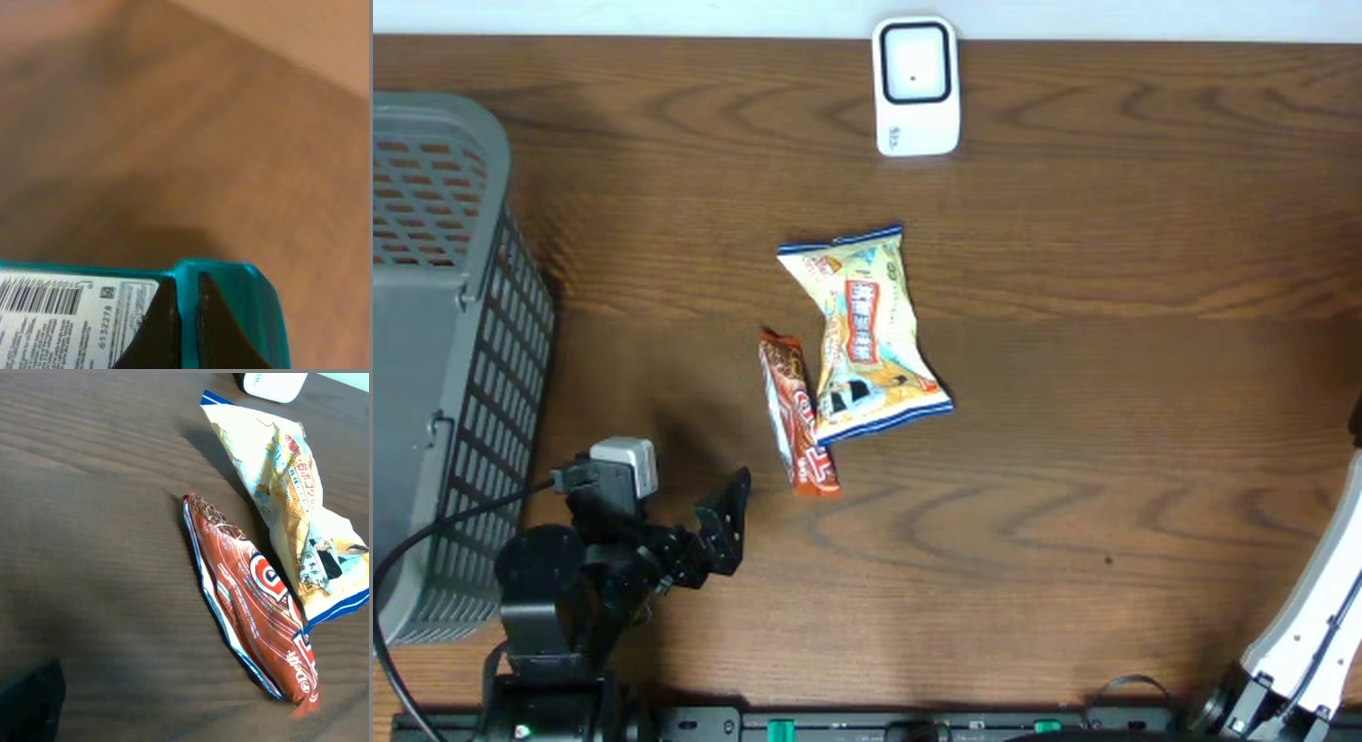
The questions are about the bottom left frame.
1. how much further forward from the gripper tips to the red-brown bar wrapper at (248, 604)
Use inches.
4.3
2. how much further forward from the gripper tips to the yellow snack bag at (301, 495)
Use inches.
6.6
3. left/right + up/down from the gripper axis to the yellow snack bag at (301, 495)
Use inches. Positive means left and up.
[-2.3, 0.2]
4. Relative to my gripper, is the red-brown bar wrapper at (248, 604) on the left or the right?
right
